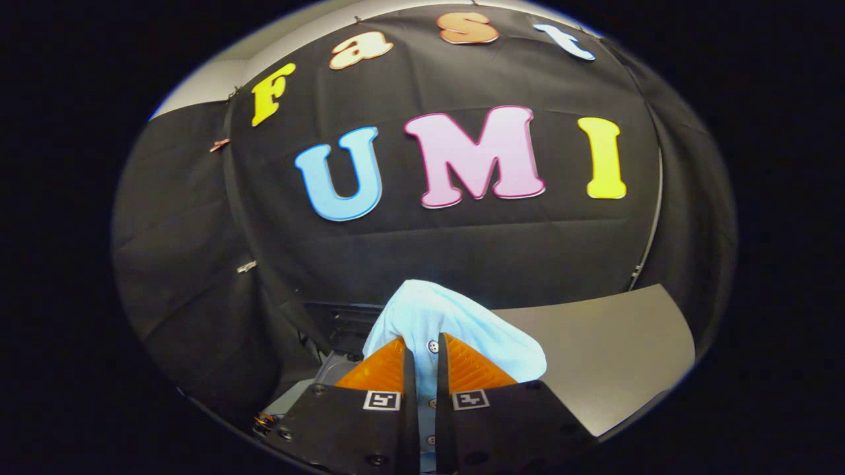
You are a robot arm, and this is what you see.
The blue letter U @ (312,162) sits 610mm from the camera.
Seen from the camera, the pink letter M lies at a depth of 511mm.
